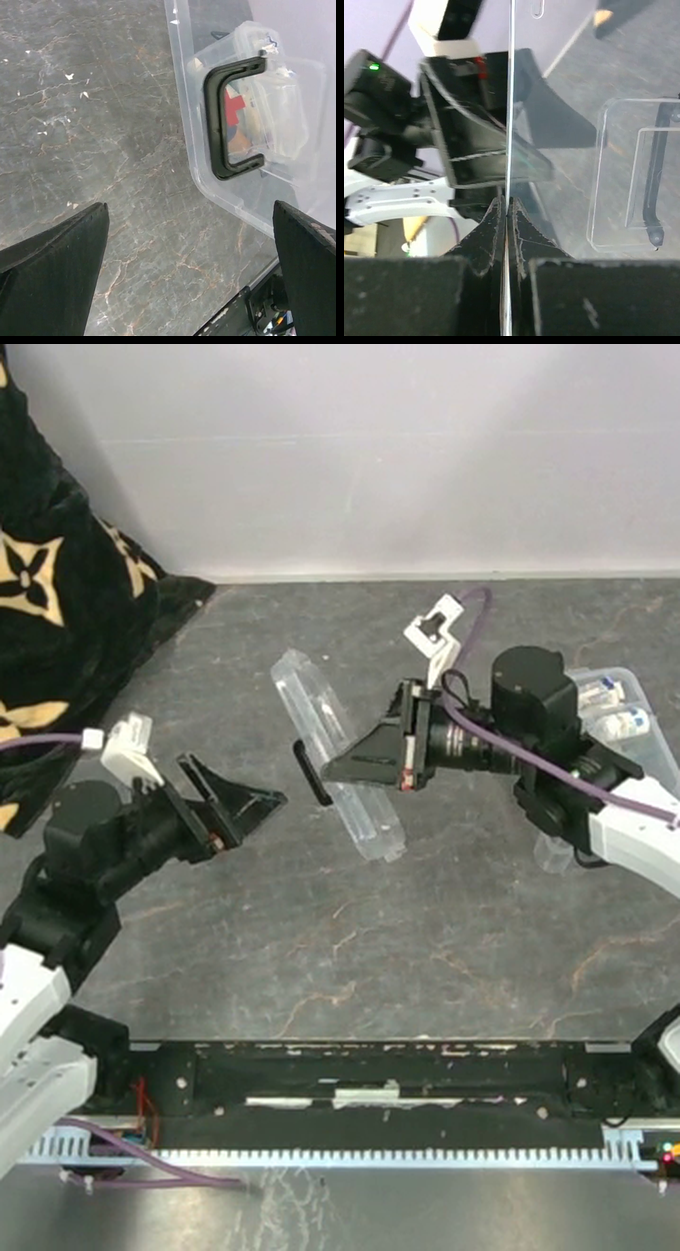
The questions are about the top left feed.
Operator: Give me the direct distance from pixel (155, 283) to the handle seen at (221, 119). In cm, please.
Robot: My estimate is 27cm.
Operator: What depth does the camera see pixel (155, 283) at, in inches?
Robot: 15in from the camera.
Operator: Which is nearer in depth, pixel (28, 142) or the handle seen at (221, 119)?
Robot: The handle seen at (221, 119), it seems.
